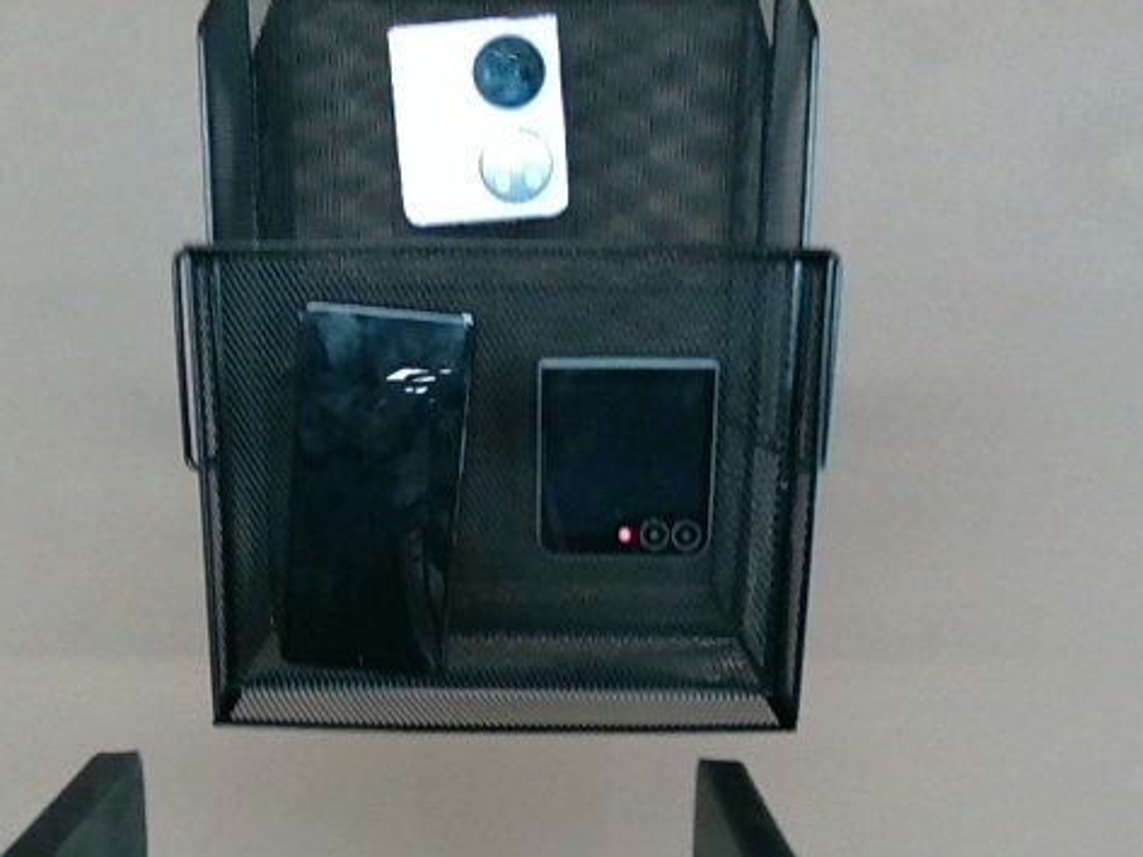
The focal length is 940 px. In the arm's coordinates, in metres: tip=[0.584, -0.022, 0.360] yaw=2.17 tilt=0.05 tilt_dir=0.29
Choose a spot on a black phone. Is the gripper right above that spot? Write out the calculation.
Black phone: pixel (383, 375)
Going straight down, the gripper lands at: (465, 495)
Offset right in the image ≈ -0.032 m
Offset up in the image ≈ 0.051 m
Image right, in the arm's axes = (cos(yaw), sin(yaw)) = (cos(2.17), sin(2.17)) = (-0.564, 0.826)
Image up, in the arm's axes = (-sin(yaw), cos(yaw)) = (-0.826, -0.564)
Move = offset right × image right + offset up × image up = -0.032 × (-0.564, 0.826) + 0.051 × (-0.826, -0.564) = (-0.024, -0.055) m
Goal = tip + move = (0.584, -0.022) + (-0.024, -0.055) = (0.560, -0.077) m
Distance to move = √((-0.024)² + (-0.055)²) = 0.060 m
Lined up (within 0.02 m)? 0.060 ≥ 0.02, so no
